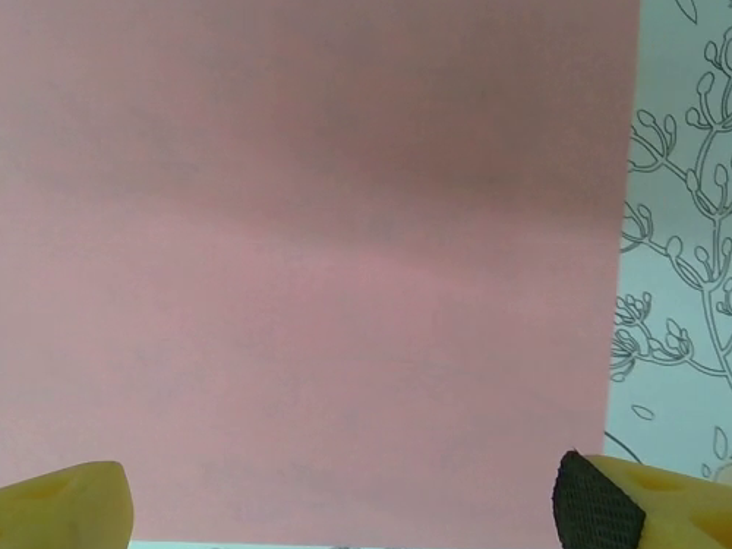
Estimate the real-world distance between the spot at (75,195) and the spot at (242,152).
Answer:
5 cm
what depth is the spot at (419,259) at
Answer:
16 cm
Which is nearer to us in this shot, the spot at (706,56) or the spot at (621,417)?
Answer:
The spot at (706,56)
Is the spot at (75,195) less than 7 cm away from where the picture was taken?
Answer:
No
